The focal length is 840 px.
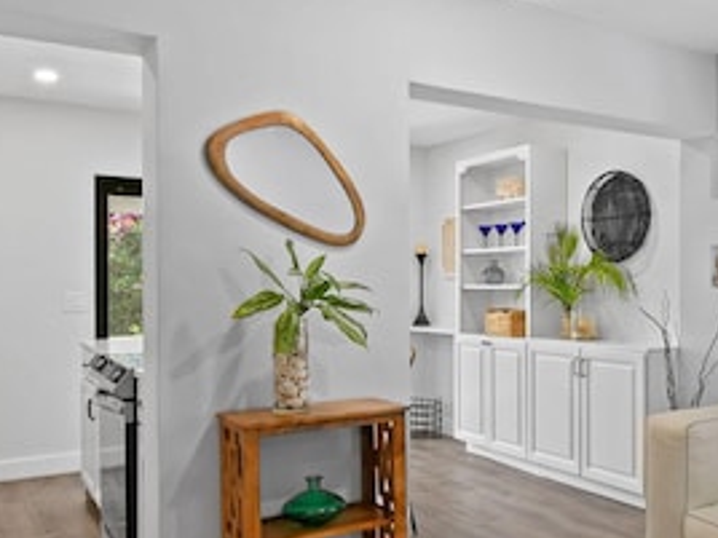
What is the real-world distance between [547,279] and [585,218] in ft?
1.75

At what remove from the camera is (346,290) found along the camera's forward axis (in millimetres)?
3321

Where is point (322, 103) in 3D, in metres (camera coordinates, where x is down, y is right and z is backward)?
(-0.62, -0.11, -3.35)

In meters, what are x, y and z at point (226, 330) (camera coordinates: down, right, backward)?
(0.23, -0.44, -3.13)

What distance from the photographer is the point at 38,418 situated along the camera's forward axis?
6.24 metres

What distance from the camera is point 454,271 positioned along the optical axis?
717 centimetres

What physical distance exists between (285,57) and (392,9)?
0.51 m

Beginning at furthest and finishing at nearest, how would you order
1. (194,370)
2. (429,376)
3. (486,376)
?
(429,376)
(486,376)
(194,370)

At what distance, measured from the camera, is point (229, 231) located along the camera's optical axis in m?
3.16

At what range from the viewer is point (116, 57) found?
499 centimetres

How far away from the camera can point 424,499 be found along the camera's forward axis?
5.03 m

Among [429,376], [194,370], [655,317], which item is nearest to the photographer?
[194,370]

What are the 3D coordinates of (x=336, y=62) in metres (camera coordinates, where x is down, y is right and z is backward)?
(-0.78, -0.06, -3.38)

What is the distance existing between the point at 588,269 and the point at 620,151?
82 cm

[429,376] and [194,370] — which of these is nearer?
[194,370]

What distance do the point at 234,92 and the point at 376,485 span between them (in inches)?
60.5

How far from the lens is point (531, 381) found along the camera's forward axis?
555 cm

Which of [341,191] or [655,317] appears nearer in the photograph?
[341,191]

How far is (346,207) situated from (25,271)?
3.61 meters

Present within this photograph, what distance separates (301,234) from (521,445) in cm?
304

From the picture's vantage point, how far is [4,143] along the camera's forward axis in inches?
246

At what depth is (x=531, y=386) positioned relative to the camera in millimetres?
5550

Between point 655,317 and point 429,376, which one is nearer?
point 655,317
